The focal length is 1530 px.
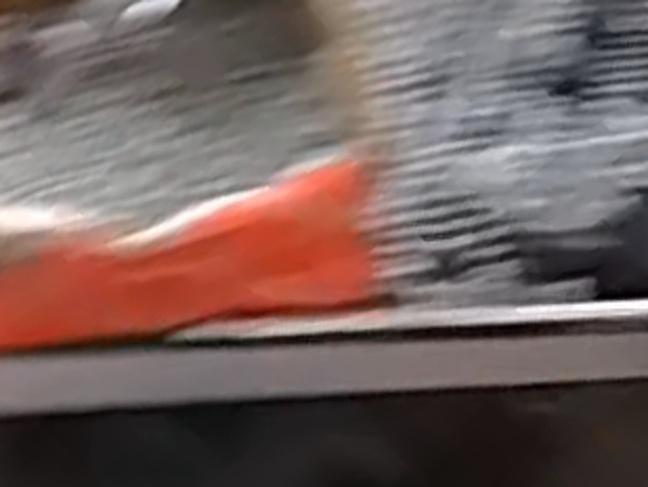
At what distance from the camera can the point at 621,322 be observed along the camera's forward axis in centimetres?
50.4

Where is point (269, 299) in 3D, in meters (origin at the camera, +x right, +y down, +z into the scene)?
(-0.018, 0.018, 0.497)

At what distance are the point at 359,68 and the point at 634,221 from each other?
107 millimetres

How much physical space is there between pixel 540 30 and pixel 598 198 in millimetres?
74

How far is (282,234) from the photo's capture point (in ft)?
1.536

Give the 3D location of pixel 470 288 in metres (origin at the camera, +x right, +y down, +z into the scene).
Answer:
(0.049, 0.015, 0.516)

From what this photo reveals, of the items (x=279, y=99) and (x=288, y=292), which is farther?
(x=279, y=99)

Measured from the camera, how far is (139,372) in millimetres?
525

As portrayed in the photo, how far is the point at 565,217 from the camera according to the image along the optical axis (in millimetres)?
529

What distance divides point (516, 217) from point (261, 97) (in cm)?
10.2

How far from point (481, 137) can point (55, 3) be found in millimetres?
160

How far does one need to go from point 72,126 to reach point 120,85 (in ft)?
0.086

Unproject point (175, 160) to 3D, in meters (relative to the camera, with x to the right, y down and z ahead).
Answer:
(-0.054, -0.030, 0.553)

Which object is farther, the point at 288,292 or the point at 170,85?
the point at 170,85

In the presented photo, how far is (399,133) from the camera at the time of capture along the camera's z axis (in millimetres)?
536

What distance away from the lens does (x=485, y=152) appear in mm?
542

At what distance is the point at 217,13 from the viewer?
1.861 ft

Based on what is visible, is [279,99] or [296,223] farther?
[279,99]

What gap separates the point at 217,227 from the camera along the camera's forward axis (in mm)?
461

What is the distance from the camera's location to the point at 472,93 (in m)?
0.554

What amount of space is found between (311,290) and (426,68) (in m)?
0.099
